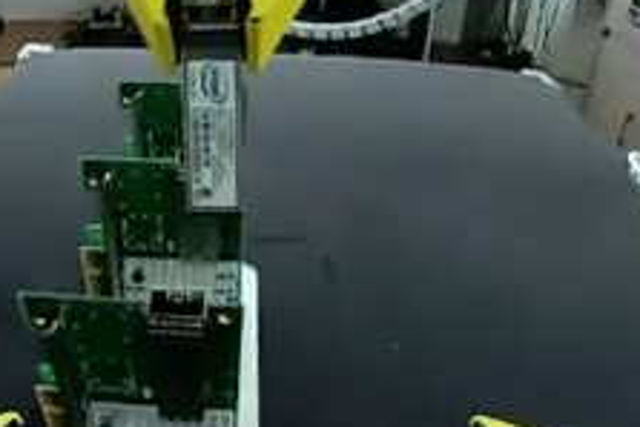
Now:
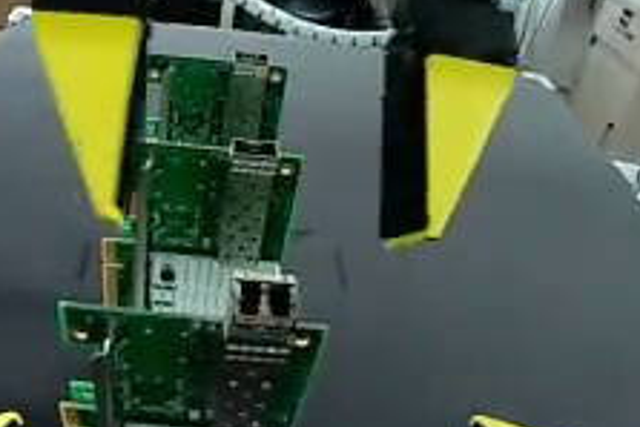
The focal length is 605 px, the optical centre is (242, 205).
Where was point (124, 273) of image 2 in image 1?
[103, 279]
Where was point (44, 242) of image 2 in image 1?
[53, 261]
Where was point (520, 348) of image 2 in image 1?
[509, 338]
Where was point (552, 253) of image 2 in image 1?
[545, 245]
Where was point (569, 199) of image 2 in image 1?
[565, 191]
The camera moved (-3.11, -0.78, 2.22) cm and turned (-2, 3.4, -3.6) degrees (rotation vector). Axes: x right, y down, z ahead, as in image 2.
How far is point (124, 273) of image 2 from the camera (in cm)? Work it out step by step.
In image 1: (103, 279)
Lens distortion: small
Corrected for the turn = (103, 279) rotated by (2, -3.4, 3.6) degrees = (61, 249)
Parallax in x = 61 - 124 = -63 px
Pixels from centre = 61 - 242 = -181 px
Depth = (focal length × move right - pixels from centre × move ahead) / parallax = (605 × (-3.11) - (-181) × 2.22) / (-63) = (-1881.55 - (-401.82)) / (-63) = -1479.73 / (-63) = 23.5 cm
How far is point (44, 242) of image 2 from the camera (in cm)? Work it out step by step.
In image 1: (53, 261)
Lens distortion: too large to triangulate
Depth by eye ≈ 37.6 cm
